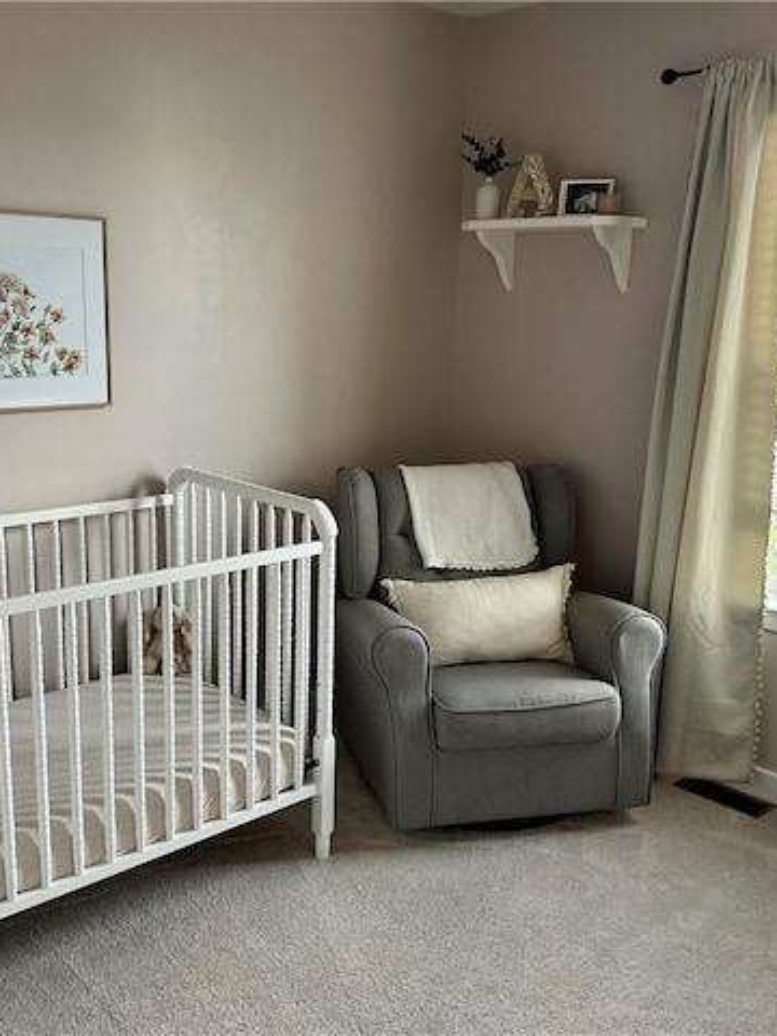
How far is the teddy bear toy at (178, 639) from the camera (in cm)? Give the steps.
Edge pixels: (158, 605), (158, 675)
Actual span ≈ 20.7 cm
Span in the image = 675 − 605 = 70 px
Focal length ≈ 1060 px
Depth = focal length × actual span / span in the image = 1060 × 20.7 / 70 = 313.5 cm
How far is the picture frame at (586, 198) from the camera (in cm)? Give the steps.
Edge pixels: (558, 195), (614, 193)
Actual span ≈ 17.9 cm
Span in the image = √((614 − 558)² + (195 − 193)²) = 56 px
Depth = focal length × actual span / span in the image = 1060 × 17.9 / 56 = 338.8 cm
